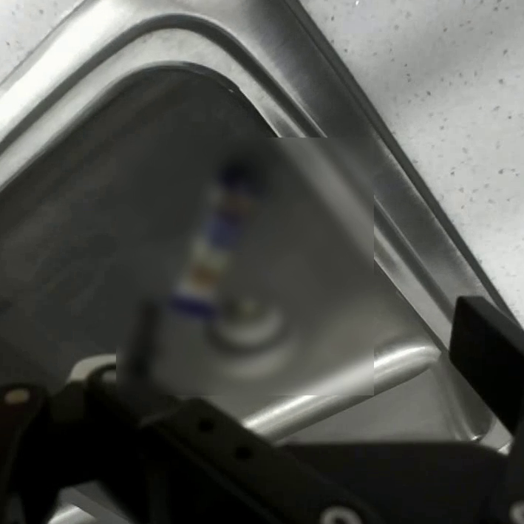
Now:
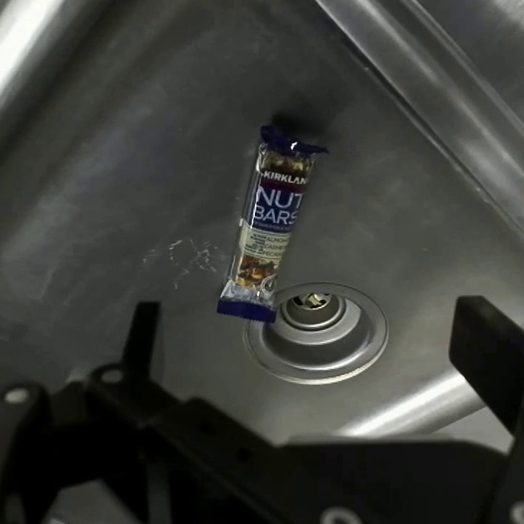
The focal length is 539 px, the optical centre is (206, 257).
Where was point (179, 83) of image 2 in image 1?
[163, 131]
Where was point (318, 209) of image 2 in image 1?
[255, 234]
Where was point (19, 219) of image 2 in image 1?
[23, 215]
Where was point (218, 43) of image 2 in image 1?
[194, 107]
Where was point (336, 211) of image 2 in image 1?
[269, 237]
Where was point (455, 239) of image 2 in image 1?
[354, 268]
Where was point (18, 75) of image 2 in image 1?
[65, 127]
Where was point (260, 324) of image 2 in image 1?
[203, 320]
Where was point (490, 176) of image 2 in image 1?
[356, 227]
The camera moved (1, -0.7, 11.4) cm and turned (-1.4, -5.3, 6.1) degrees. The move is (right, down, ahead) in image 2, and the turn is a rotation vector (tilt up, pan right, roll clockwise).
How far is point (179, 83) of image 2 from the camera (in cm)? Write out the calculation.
Match in image 1: (163, 131)
Lens distortion: small
Without the rotation = (163, 131) rotated by (1.4, 5.3, -6.1) degrees = (199, 120)
Parallax in y = 120 − 83 = 37 px
Pixels from centre = 120 − 257 = -137 px
Depth = (focal length × move down − pixels from centre × move ahead) / parallax = (539 × (-0.7) − (-137) × 11.4) / 37 = (-377.3 − (-1561.8)) / 37 = 1184.5 / 37 = 32.0 cm
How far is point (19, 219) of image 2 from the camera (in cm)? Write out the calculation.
Match in image 1: (23, 215)
Lens distortion: small
Without the rotation = (23, 215) rotated by (1.4, 5.3, -6.1) degrees = (73, 220)
Parallax in x = 73 − 19 = 54 px
Pixels from centre = 73 − 206 = -133 px
Depth = (focal length × move right − pixels from centre × move ahead) / parallax = (539 × 1 − (-133) × 11.4) / 54 = (539 − (-1516.2)) / 54 = 2055.2 / 54 = 38.1 cm
